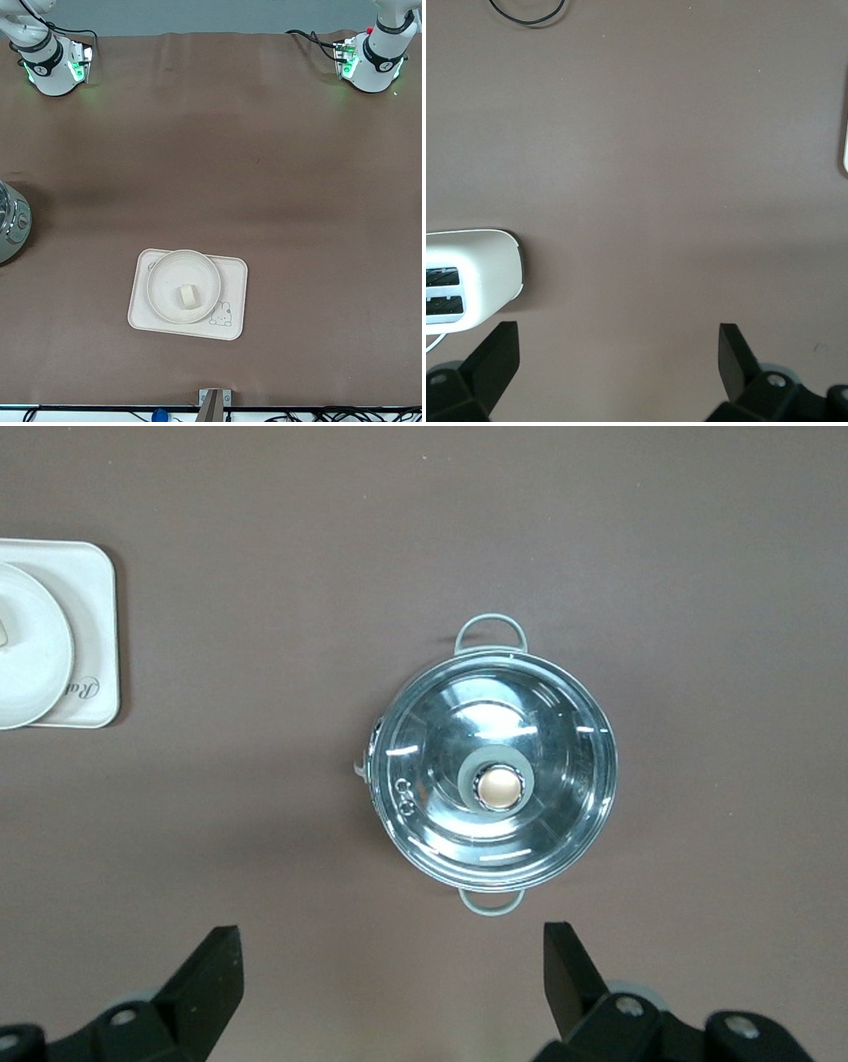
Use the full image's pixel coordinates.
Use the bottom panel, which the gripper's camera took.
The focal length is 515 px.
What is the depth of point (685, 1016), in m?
0.681
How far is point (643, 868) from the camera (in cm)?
65.2
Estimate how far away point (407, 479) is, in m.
0.589
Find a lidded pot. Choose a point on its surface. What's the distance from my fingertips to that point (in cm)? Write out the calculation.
Where the fingertips would meet: at (393, 932), depth: about 16.4 cm
Lidded pot: at (493, 784), depth: about 46.2 cm
Forward = object depth - fingertip depth = 46.2 - 16.4 = 29.8 cm
Right of the fingertips: about 7.0 cm
Down from the fingertips: about -2.5 cm
Total distance = sqrt(forward^2 + right^2 + down^2) = sqrt(29.8^2 + 7.0^2 + (-2.5)^2) = 30.7 cm
